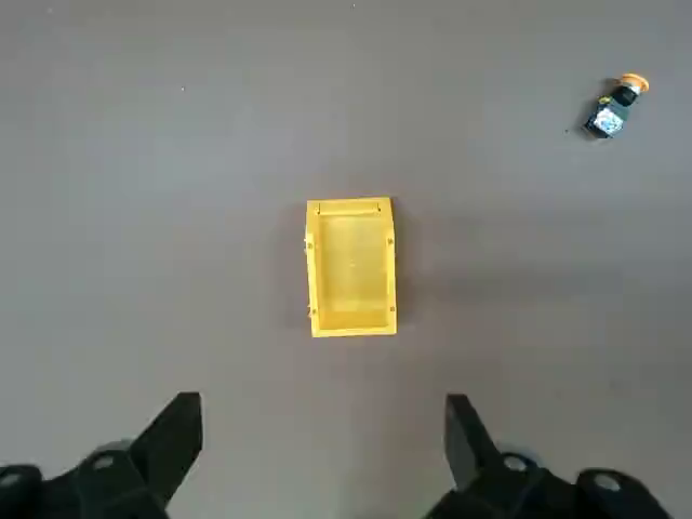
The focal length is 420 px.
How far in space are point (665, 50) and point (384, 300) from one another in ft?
1.661

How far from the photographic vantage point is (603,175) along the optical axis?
59.0cm

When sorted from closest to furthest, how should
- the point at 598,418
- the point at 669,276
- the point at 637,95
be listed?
the point at 637,95
the point at 669,276
the point at 598,418

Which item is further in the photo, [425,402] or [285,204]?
[425,402]

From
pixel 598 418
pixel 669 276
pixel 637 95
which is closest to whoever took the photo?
pixel 637 95

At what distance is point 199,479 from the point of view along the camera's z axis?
694 millimetres

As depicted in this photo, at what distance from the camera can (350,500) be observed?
2.285ft

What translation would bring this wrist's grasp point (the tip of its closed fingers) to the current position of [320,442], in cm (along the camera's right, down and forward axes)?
(-3.6, 23.6, 52.1)

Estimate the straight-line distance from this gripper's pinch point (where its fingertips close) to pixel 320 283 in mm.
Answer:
436

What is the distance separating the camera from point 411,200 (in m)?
0.601

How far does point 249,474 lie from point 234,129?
547 mm

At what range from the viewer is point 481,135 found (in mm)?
582

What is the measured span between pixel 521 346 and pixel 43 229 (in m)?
0.740

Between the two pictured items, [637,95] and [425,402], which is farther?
[425,402]

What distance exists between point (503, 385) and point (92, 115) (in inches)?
28.58

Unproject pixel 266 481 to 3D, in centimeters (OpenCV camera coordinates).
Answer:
(-13.5, 35.9, 69.2)

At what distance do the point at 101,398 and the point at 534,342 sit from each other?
27.14 inches

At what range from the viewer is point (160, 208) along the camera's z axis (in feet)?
1.997

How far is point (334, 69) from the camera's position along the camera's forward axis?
569mm

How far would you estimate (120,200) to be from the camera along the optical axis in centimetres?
60.7

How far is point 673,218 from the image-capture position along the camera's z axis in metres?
0.600

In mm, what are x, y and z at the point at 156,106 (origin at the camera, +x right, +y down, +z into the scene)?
(-268, -222, 582)

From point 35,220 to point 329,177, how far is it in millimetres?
440

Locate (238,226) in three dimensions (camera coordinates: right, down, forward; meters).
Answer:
(-0.160, -0.057, 0.612)

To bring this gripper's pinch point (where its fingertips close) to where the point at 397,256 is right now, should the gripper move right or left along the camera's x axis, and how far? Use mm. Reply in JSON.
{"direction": "right", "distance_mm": 81}

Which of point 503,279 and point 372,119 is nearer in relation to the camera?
point 372,119

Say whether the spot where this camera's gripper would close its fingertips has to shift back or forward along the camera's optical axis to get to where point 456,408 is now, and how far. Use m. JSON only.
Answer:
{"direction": "back", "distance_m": 0.029}
